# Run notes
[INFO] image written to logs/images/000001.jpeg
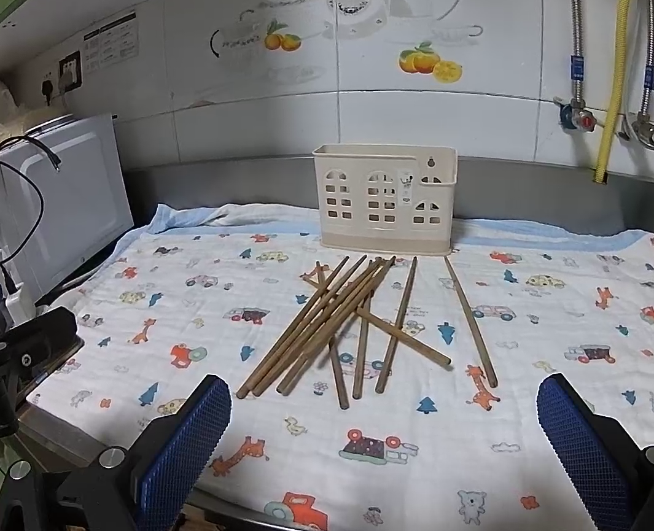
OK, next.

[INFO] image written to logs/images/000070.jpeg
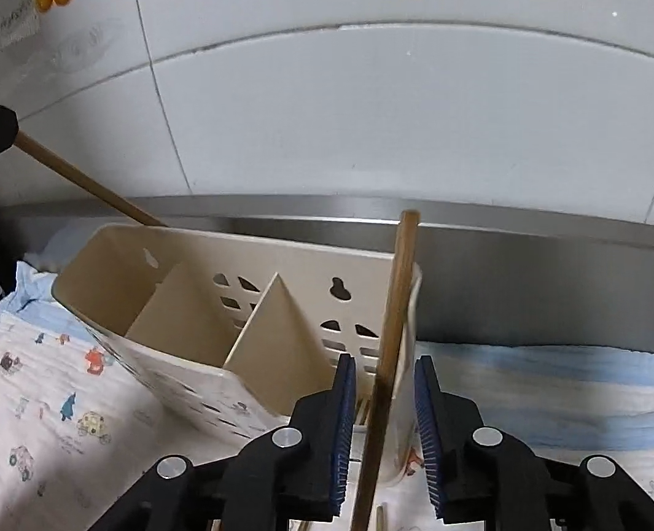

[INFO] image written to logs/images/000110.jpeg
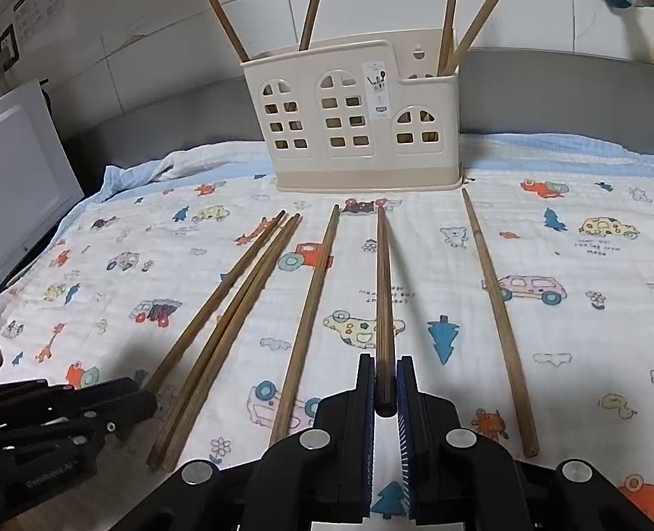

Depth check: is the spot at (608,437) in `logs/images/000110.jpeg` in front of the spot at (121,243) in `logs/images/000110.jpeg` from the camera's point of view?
Yes.
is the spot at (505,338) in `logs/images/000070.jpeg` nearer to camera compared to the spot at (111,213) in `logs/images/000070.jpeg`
Yes.
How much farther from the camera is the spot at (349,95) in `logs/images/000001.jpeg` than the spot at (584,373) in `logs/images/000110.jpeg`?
417 millimeters.
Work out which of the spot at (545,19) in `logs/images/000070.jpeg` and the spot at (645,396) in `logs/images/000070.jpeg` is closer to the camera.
The spot at (545,19) in `logs/images/000070.jpeg`.
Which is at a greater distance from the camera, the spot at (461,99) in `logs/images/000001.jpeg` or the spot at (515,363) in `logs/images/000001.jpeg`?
The spot at (461,99) in `logs/images/000001.jpeg`.
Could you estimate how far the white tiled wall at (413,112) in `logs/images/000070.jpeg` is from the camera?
194 millimeters.
